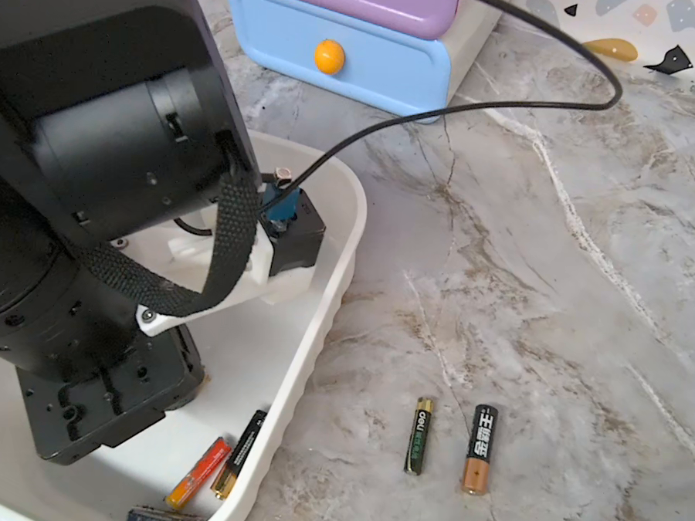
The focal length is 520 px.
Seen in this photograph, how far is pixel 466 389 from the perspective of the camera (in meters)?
0.32

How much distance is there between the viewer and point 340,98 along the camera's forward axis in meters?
0.47

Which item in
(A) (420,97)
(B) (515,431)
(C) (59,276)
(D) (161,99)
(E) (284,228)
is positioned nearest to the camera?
(D) (161,99)

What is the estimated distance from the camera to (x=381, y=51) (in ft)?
1.37

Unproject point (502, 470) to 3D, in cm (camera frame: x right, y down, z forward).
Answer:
(9.2, 11.6, 29.1)

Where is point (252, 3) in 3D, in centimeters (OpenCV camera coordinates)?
(-7.4, -19.1, 45.0)

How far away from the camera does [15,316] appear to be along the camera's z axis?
18.2 centimetres

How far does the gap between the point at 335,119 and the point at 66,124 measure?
0.33 metres

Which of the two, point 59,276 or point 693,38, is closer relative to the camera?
point 59,276

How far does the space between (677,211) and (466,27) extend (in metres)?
0.21

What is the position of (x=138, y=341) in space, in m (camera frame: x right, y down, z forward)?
(-0.090, 0.034, 0.231)

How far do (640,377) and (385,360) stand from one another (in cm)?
16.5

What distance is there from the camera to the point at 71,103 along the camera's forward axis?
0.15 metres

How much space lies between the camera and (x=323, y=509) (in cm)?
28.5

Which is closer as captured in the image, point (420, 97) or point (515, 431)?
point (515, 431)

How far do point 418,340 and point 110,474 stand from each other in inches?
7.87

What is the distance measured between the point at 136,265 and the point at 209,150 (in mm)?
61

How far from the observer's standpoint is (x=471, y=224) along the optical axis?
393mm

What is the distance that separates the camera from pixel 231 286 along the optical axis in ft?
0.63

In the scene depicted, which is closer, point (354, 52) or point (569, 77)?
point (354, 52)

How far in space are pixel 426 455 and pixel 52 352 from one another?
0.20 m

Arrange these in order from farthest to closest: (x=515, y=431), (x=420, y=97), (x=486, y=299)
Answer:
(x=420, y=97) > (x=486, y=299) > (x=515, y=431)

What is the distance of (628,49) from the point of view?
515 millimetres
